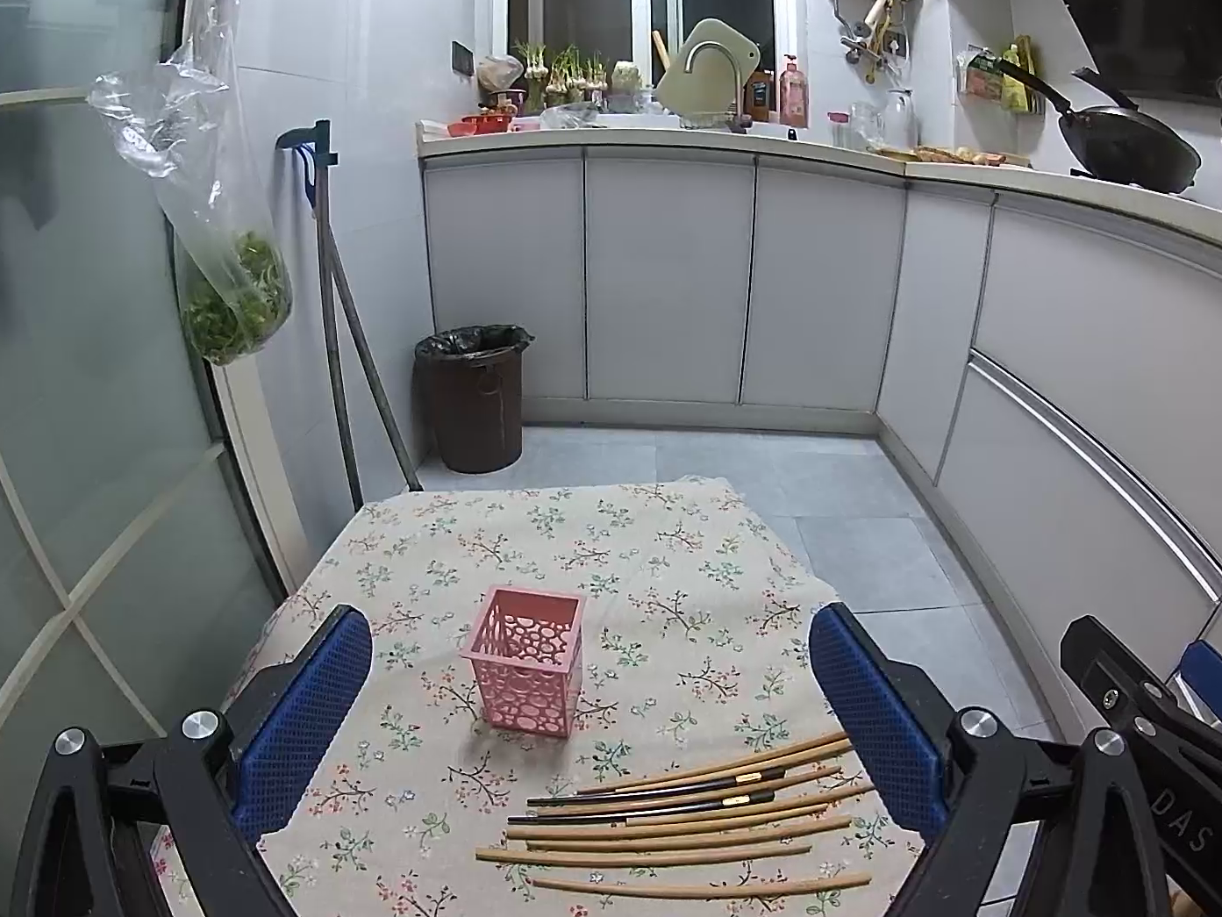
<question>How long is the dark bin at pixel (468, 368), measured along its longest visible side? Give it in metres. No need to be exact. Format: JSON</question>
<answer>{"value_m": 0.37}</answer>
